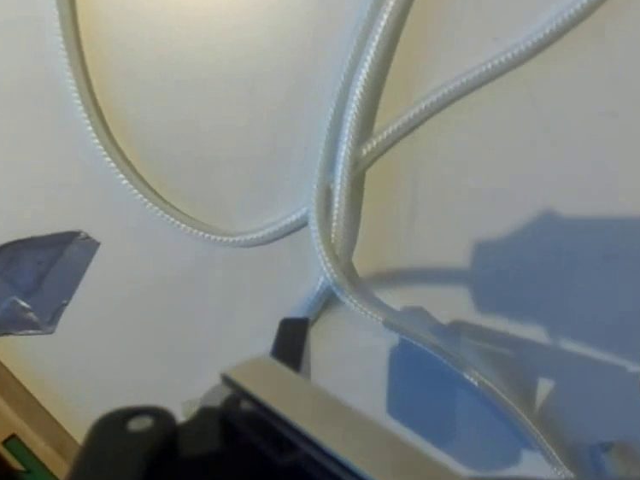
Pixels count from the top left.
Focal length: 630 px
farther of the grey scrap at 25,284 and pixel 611,272: grey scrap at 25,284
farther of pixel 635,156 and pixel 418,453: pixel 635,156
farther of pixel 267,415 and pixel 584,248: pixel 584,248
distance from camera to pixel 416,199 (centimeters): 22.6
